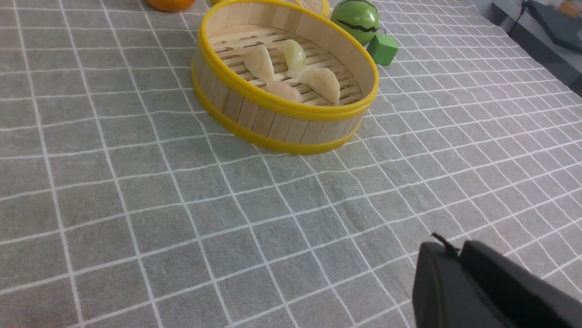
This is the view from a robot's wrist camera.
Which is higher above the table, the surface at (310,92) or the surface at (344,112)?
The surface at (344,112).

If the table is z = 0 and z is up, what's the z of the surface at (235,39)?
2.6cm.

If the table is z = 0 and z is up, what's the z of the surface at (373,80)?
6.0cm.

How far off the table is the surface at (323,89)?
3.7cm.

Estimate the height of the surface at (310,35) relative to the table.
3.7cm.

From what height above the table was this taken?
31.3cm.

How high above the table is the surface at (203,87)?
1.9cm.

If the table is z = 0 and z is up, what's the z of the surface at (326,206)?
0.0cm.

